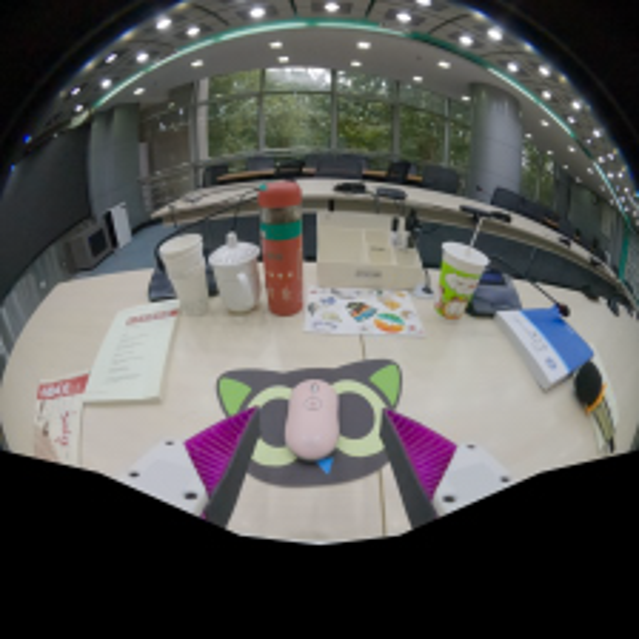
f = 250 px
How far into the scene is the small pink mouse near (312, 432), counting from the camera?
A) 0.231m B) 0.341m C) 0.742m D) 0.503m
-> A)
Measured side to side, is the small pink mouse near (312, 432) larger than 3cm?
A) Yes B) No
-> A)
